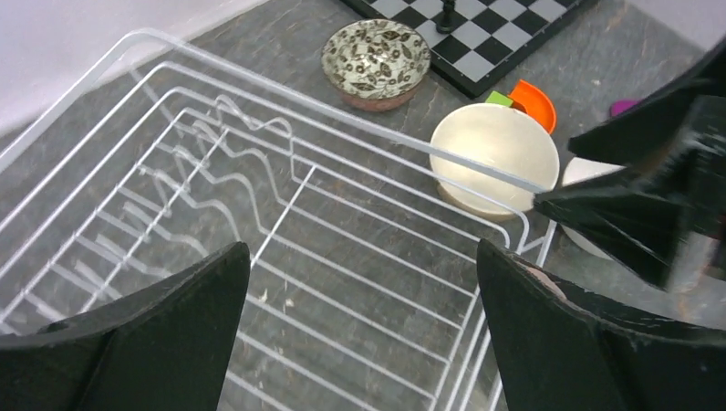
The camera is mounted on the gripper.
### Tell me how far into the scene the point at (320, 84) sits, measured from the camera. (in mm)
476mm.

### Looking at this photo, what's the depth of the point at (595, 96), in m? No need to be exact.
0.46m.

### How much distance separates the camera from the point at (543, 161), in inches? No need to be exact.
14in.

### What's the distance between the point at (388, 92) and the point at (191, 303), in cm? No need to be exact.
39cm.

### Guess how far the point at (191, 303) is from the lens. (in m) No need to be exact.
0.10m.

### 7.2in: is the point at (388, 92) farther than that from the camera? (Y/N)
Y.

